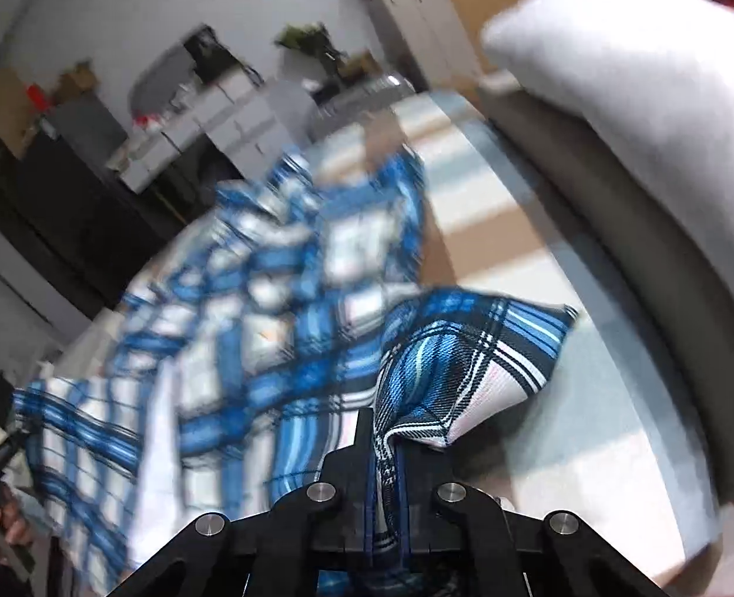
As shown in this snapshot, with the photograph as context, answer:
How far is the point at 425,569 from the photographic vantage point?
0.204 feet

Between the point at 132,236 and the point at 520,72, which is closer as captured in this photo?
the point at 520,72

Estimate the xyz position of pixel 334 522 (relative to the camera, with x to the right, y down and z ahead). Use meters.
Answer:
(-0.008, 0.050, 0.070)

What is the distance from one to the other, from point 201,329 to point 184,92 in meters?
1.764

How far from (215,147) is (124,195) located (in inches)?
23.43

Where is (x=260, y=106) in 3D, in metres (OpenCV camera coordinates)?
(-0.502, -0.901, 1.482)

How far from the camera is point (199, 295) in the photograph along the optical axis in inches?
15.34

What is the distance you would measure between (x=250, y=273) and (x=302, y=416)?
172 mm

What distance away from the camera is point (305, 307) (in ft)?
0.778

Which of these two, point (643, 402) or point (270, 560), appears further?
point (643, 402)

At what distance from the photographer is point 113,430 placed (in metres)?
0.279

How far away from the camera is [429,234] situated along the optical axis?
273 millimetres

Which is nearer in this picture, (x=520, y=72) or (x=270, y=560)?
(x=270, y=560)

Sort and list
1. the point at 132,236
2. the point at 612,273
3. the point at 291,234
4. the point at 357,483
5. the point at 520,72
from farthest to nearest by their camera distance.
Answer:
the point at 132,236, the point at 291,234, the point at 520,72, the point at 612,273, the point at 357,483

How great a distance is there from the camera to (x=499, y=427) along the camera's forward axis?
0.151 m

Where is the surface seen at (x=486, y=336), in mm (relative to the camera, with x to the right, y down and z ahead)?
(38, 12, 112)

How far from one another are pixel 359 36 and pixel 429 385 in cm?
209.0

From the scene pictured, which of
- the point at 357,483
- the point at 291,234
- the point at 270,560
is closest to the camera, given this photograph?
the point at 270,560

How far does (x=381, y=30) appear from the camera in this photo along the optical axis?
151.2 centimetres

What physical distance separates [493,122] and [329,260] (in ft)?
0.837

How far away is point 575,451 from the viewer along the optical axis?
12.6 cm

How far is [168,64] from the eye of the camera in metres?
1.456

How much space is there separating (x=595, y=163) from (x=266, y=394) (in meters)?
0.233
